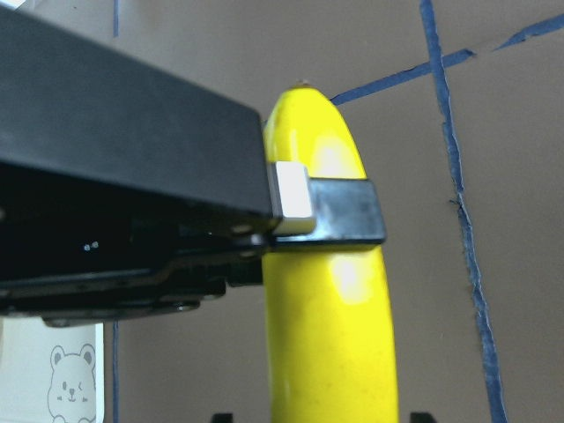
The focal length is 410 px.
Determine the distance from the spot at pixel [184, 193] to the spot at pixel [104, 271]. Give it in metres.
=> About 0.04 m
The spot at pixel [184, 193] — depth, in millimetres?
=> About 76 mm
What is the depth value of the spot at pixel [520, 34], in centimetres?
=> About 29 cm
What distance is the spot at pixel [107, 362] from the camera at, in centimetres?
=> About 48 cm
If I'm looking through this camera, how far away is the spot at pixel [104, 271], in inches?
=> About 4 in
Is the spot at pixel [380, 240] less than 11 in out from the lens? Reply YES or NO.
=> YES
